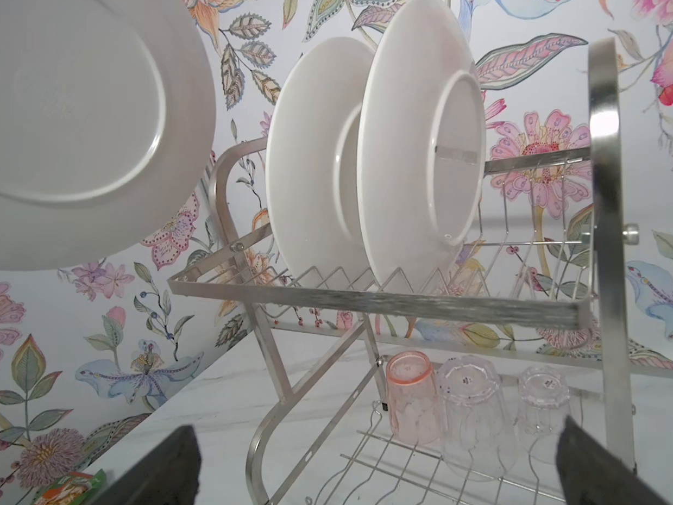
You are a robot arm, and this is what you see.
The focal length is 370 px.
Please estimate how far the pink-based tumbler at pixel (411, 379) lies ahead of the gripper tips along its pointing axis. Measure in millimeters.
244 mm
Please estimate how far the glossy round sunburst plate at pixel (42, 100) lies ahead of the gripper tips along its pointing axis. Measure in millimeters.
150 mm
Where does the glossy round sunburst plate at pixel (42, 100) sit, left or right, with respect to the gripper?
left
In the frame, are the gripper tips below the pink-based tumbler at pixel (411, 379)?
yes
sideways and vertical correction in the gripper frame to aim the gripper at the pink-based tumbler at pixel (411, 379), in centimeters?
4.7 cm right, 23.9 cm down
